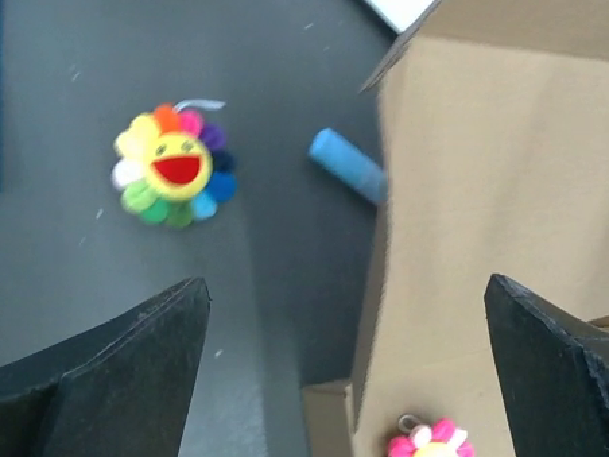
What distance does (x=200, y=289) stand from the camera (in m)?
0.15

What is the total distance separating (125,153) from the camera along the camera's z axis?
0.30 m

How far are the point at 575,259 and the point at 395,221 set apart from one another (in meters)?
0.16

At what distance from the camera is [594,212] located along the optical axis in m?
0.33

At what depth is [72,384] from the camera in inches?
3.20

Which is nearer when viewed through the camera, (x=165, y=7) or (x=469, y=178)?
(x=469, y=178)

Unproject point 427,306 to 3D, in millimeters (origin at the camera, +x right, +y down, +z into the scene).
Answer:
(68, 43, 285)

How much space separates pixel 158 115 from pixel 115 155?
3.5 centimetres

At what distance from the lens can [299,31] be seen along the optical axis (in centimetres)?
38.9

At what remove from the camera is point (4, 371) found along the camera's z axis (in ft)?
0.29

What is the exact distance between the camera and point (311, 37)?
39.3cm

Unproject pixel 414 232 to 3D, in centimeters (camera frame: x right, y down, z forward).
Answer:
(5.5, 0.2, 26.0)

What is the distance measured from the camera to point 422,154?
0.24 m

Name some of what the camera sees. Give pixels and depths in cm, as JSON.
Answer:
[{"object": "paper box", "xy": [550, 154], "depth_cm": 28.7}]

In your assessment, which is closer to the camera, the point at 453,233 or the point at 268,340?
the point at 453,233

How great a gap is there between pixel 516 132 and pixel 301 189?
0.15m

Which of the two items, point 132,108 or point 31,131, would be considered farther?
point 132,108

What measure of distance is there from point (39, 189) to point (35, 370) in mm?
239
